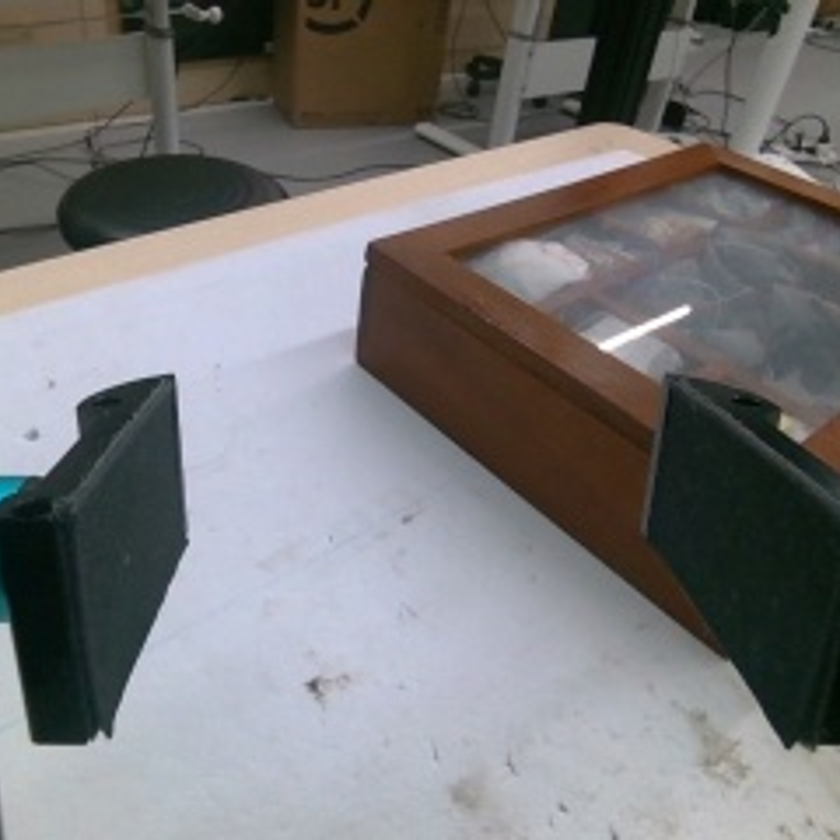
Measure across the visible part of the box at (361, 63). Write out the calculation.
Physical size ≈ 54.9 cm
Edges: (274, 63), (439, 63)
Size in pixels = 439 - 274 = 165 px
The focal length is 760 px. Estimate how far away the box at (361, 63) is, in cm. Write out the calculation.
Distance = focal length × physical size / size in pixels = 760 × 54.9 / 165 = 252.9 cm
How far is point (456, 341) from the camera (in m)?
0.291
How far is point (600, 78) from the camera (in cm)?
137.0
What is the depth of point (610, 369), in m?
0.257
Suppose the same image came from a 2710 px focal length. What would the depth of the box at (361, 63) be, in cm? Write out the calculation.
Distance = focal length × physical size / size in pixels = 2710 × 54.9 / 165 = 901.7 cm
